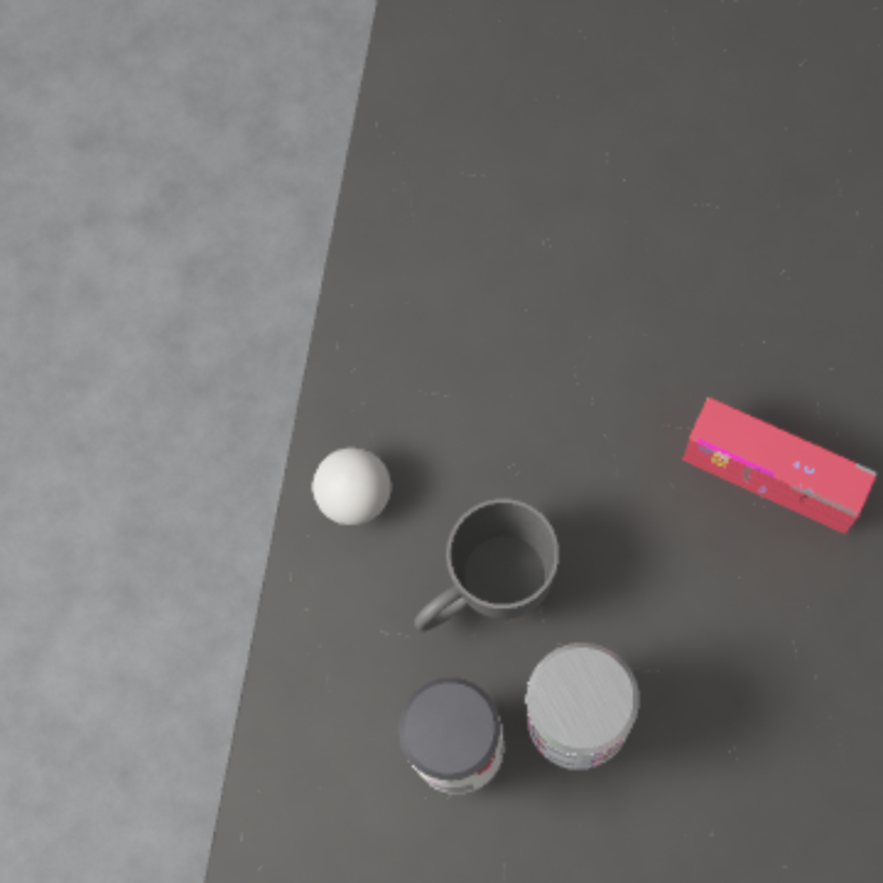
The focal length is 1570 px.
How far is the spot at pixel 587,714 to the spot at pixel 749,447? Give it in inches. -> 9.4
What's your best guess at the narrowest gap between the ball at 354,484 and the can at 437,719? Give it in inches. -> 5.5
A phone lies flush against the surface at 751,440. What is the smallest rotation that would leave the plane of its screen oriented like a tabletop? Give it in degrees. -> 0
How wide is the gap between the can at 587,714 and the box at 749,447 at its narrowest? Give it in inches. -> 6.8
